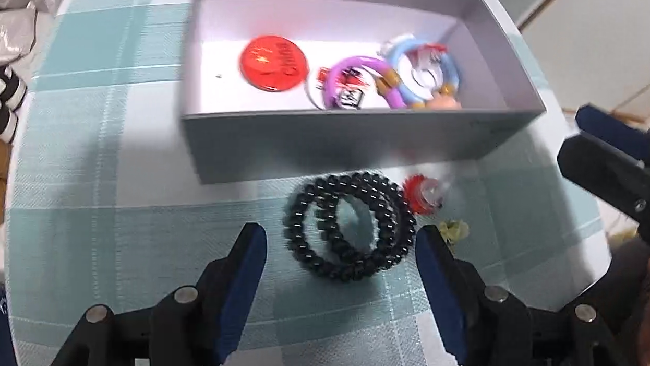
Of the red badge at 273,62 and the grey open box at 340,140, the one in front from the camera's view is the grey open box.
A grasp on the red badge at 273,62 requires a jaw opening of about 4.2 cm.
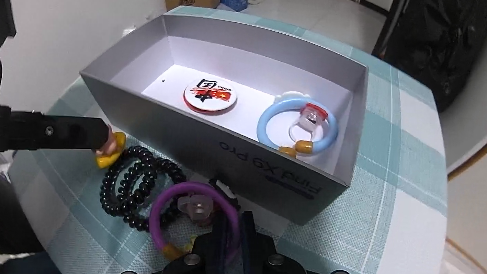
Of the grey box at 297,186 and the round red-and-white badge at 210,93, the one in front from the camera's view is the grey box.
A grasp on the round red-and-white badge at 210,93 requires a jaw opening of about 4.2 cm.
